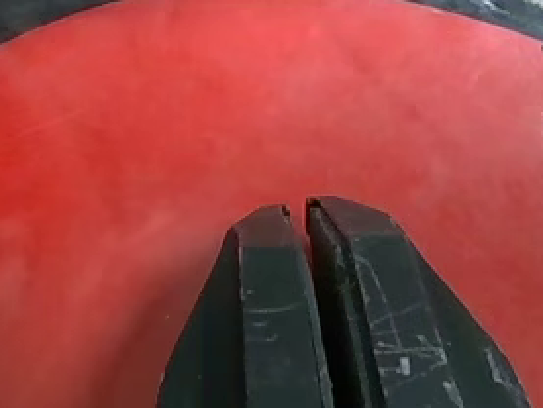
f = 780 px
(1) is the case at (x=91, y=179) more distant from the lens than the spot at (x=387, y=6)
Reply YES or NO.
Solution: NO
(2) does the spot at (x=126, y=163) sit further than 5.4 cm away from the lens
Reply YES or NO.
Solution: YES
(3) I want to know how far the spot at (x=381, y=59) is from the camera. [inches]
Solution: Its depth is about 5.3 in.
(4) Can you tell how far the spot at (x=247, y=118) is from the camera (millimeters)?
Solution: Roughly 125 mm from the viewpoint.
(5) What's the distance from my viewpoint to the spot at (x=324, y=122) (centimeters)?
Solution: Close to 12.6 cm.
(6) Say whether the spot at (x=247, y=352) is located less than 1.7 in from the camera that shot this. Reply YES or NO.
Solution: NO
